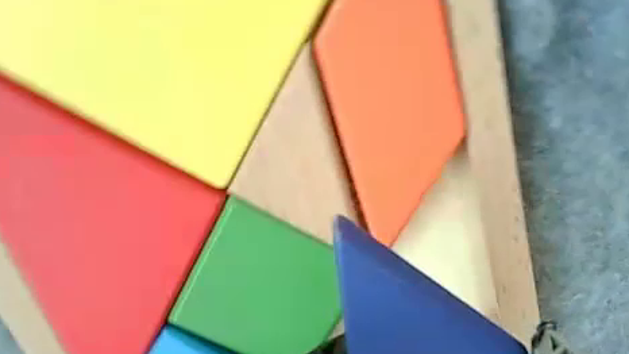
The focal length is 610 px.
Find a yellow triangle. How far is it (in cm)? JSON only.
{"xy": [170, 35], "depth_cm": 11.3}
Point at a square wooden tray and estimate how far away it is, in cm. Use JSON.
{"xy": [486, 143], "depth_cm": 12.8}
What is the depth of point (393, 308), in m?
0.110
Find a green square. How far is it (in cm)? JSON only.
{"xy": [257, 285], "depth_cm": 13.7}
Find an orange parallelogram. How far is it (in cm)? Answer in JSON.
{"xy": [392, 91], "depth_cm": 12.0}
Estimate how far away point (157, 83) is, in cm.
11.7
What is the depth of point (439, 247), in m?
0.145
